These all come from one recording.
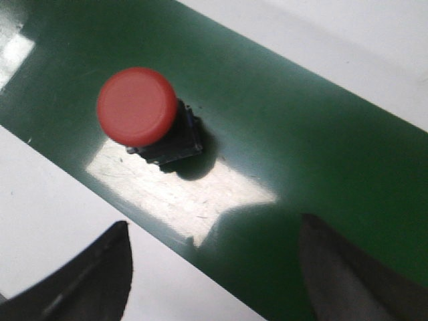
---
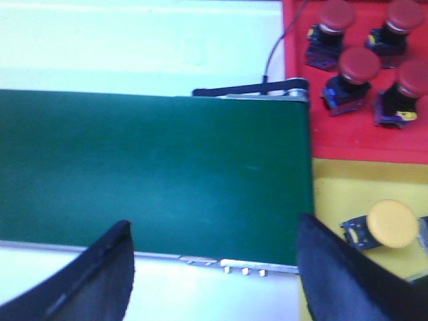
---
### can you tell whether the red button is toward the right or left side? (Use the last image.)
Right

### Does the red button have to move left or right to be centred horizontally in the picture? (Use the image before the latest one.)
Right

